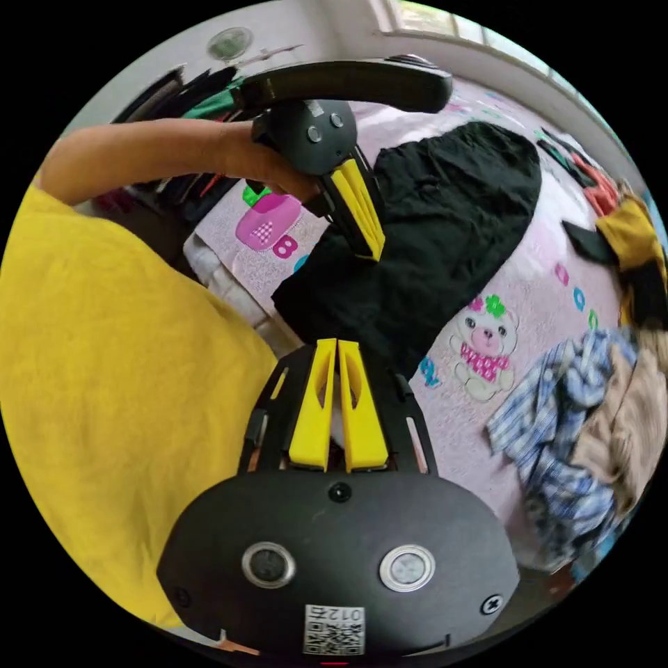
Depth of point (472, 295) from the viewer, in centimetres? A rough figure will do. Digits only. 22
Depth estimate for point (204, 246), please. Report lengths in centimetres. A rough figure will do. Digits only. 36
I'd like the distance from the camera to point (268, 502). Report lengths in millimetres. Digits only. 40
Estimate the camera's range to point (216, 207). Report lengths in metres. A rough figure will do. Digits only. 0.36
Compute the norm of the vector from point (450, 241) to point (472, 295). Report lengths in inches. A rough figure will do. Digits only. 3
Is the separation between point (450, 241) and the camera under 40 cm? yes
